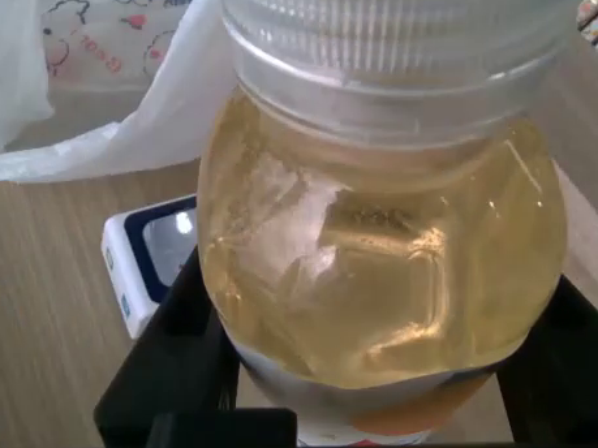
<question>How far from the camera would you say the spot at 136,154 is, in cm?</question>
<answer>about 37.2 centimeters</answer>
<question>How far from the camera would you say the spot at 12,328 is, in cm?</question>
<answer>about 33.6 centimeters</answer>
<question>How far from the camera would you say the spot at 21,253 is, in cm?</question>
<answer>about 36.8 centimeters</answer>
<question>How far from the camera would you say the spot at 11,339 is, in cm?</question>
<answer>about 33.2 centimeters</answer>
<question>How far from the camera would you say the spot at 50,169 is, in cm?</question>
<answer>about 31.8 centimeters</answer>
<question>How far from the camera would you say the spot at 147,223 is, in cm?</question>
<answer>about 35.8 centimeters</answer>
